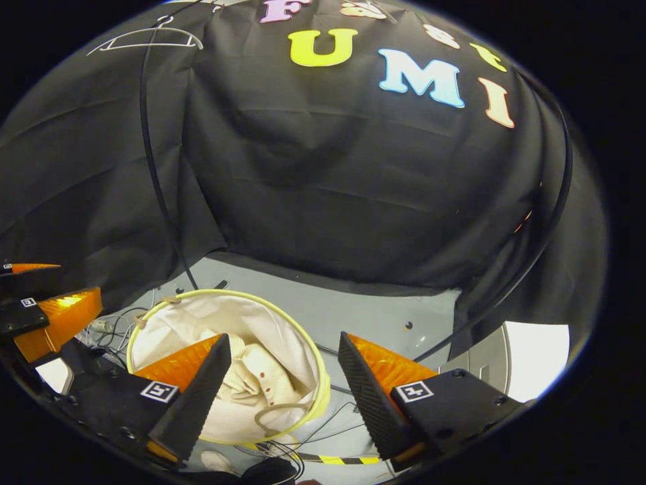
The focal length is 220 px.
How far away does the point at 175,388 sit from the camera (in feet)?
0.178

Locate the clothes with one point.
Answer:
(264, 367)

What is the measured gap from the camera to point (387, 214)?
631 mm

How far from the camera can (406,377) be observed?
83mm

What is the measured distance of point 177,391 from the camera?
0.176ft

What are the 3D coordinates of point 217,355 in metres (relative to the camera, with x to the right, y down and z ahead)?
(-0.062, 0.080, 0.105)

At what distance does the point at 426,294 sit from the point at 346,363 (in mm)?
799

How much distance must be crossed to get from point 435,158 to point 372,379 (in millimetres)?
584

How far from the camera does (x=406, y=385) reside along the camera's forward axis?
7.2 centimetres

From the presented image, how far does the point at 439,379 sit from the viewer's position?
0.233 feet

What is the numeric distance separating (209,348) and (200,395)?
0.141ft

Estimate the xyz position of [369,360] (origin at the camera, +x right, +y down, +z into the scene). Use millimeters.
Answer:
(30, 76, 107)

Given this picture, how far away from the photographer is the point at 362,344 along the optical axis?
12.6cm

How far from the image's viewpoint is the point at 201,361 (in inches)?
3.53
